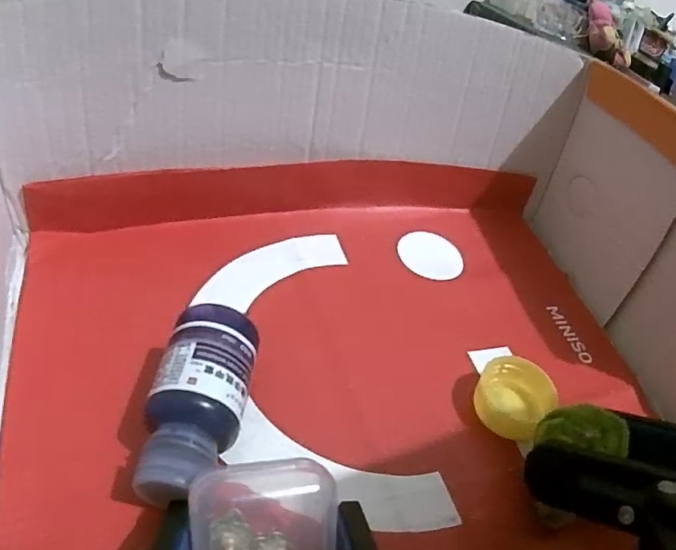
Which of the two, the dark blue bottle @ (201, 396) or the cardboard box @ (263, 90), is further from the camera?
The cardboard box

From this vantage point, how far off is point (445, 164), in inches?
9.5 inches

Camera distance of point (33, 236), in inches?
7.3 inches

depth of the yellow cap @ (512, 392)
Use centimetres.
16.2 centimetres

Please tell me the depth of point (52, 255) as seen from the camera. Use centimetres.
18.3 centimetres

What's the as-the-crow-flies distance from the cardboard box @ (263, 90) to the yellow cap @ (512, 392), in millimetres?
150 millimetres

